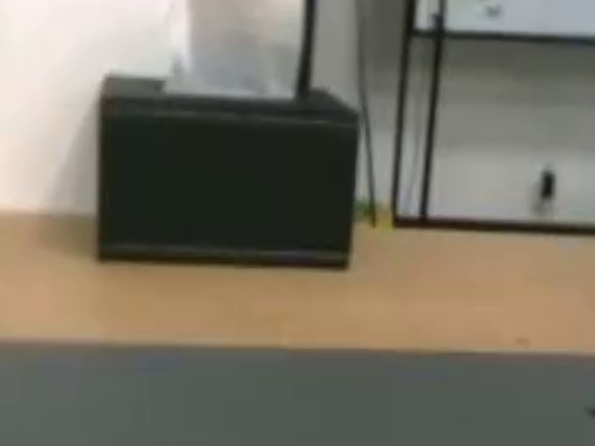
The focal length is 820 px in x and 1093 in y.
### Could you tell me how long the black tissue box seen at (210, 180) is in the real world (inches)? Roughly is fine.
8 inches, roughly.

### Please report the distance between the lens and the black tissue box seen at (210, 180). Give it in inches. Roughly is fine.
That's 25 inches.

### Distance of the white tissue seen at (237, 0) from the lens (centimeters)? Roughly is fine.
The depth is 62 centimeters.

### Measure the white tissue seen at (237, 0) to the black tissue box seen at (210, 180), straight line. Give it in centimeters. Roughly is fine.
Around 10 centimeters, point to point.

